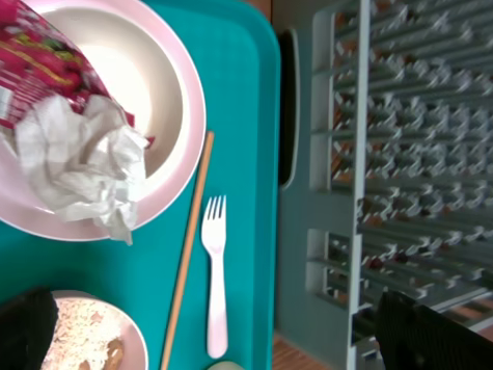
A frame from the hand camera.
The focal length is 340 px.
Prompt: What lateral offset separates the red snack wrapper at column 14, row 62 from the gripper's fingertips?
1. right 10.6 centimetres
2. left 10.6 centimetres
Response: 2

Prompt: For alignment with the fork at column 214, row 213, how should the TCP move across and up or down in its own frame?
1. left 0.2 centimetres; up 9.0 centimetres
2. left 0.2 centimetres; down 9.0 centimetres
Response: 2

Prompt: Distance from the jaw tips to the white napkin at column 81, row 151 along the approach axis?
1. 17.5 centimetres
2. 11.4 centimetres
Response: 2

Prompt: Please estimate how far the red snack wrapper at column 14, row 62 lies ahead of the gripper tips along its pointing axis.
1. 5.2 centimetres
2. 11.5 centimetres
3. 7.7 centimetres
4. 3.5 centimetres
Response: 2

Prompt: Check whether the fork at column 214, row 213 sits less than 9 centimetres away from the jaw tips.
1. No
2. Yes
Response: 1

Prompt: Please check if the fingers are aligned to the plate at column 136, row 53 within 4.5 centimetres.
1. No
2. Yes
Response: 1

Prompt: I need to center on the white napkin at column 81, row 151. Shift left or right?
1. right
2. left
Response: 2

